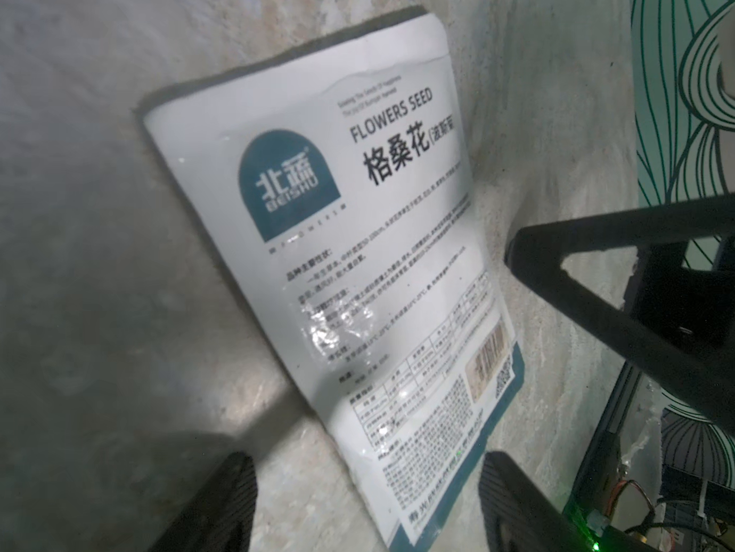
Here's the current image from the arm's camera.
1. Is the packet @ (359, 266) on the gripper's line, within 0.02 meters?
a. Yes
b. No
b
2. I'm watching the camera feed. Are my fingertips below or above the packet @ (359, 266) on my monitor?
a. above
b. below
b
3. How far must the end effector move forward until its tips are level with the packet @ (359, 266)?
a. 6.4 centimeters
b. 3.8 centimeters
b
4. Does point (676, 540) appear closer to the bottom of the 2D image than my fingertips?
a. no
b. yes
b
